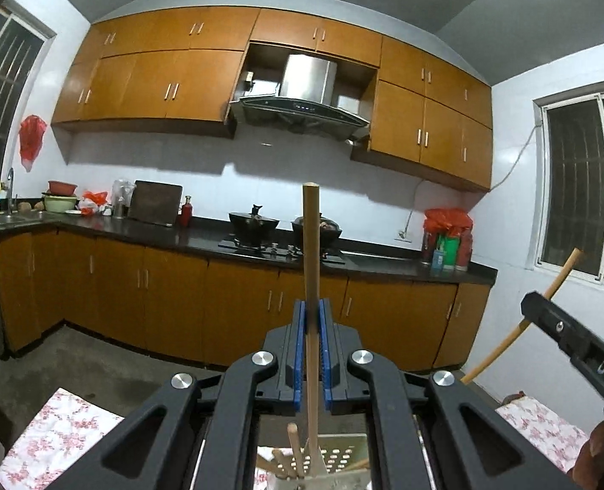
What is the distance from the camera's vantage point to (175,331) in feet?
4.334

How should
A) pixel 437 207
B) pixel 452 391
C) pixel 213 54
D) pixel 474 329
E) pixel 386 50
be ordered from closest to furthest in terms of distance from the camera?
pixel 452 391
pixel 213 54
pixel 386 50
pixel 474 329
pixel 437 207

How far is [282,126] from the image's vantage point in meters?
1.694

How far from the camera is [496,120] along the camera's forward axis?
1.550 metres

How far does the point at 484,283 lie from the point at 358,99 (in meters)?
1.682

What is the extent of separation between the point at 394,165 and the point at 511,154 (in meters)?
0.972

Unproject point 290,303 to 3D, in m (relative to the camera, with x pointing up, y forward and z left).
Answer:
(-0.311, 1.374, 0.064)

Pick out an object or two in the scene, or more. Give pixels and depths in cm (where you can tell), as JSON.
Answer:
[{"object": "perforated utensil holder", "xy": [334, 479]}, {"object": "range hood", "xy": [300, 105], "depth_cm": 134.3}, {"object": "wooden chopstick", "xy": [312, 262]}, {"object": "dark countertop", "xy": [194, 237]}]

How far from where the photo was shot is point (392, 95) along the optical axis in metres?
1.475

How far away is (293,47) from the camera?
136.0 cm

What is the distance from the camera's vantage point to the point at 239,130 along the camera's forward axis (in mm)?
1746

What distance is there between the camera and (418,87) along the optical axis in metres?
1.482

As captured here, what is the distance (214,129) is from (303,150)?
0.659 meters

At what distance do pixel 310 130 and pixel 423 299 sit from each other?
53.09 inches

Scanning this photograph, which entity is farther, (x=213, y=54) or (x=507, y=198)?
(x=507, y=198)

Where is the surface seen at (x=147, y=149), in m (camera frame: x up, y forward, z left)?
(0.724, 1.670, 1.194)

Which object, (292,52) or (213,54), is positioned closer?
(213,54)

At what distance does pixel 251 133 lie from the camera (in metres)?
1.760
